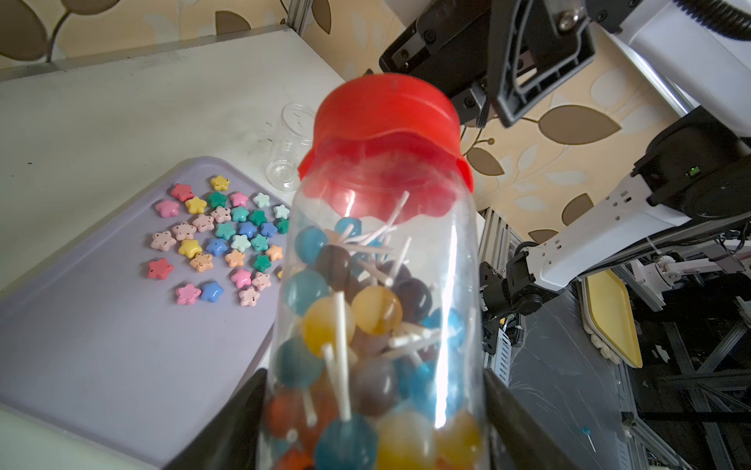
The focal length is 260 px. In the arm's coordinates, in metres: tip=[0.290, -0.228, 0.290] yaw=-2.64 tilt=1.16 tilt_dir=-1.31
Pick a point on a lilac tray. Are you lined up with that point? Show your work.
Lilac tray: pixel (123, 366)
Where the gripper would land if lowered vertically: (375, 382)
Offset right in the picture ≈ -0.133 m
Offset up in the picture ≈ 0.038 m
Picture right, in the arm's axes = (cos(yaw), sin(yaw)) = (cos(-2.64), sin(-2.64)) = (-0.877, -0.481)
Picture up, in the arm's axes = (-sin(yaw), cos(yaw)) = (0.481, -0.877)
Move = offset right × picture right + offset up × picture up = -0.133 × (-0.877, -0.481) + 0.038 × (0.481, -0.877) = (0.135, 0.031) m
New position = tip + move = (0.290, -0.228) + (0.135, 0.031) = (0.425, -0.197) m
Length of the move = √(0.135² + 0.031²) = 0.139 m
Lined up (within 0.02 m)? 0.139 ≥ 0.02, so no
